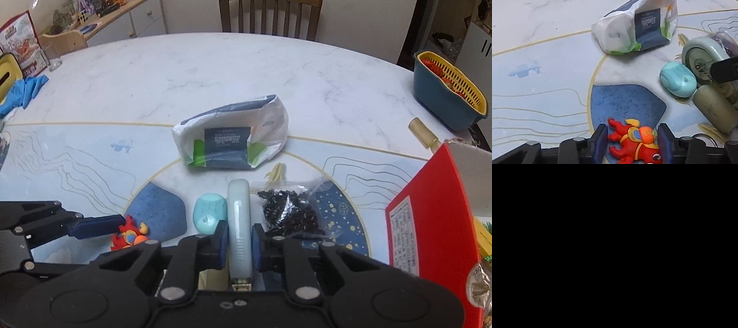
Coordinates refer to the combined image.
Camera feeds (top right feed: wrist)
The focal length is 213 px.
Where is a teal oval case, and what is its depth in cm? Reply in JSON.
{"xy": [678, 80], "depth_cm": 19.7}
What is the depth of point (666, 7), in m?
0.241
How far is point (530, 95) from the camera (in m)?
0.187
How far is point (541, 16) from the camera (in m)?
0.271
